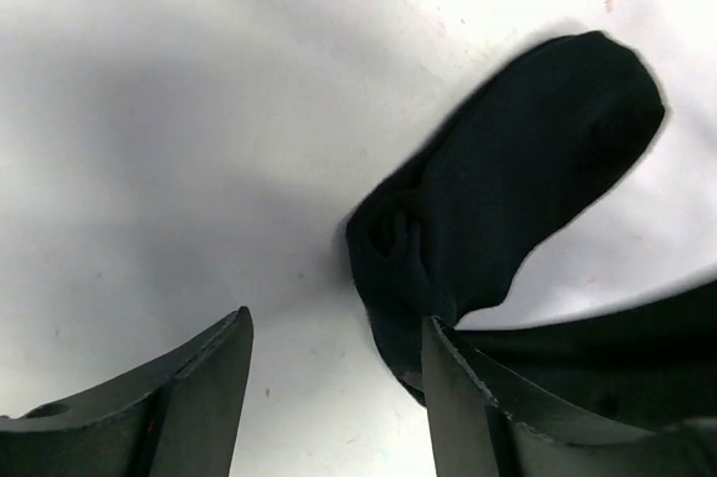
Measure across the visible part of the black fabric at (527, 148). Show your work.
Physical size ≈ 15.5 cm
Endpoints: (371, 326), (620, 45)
Size in pixels = √((620 − 371)² + (326 − 45)²) = 375 px
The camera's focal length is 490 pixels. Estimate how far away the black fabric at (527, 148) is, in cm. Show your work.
Depth = focal length × physical size / size in pixels = 490 × 15.5 / 375 = 20.3 cm
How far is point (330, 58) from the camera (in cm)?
14.7
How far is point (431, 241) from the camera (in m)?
0.18
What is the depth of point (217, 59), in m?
0.13
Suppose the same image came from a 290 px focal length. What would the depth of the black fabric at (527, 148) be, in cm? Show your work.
Depth = focal length × physical size / size in pixels = 290 × 15.5 / 375 = 12.0 cm
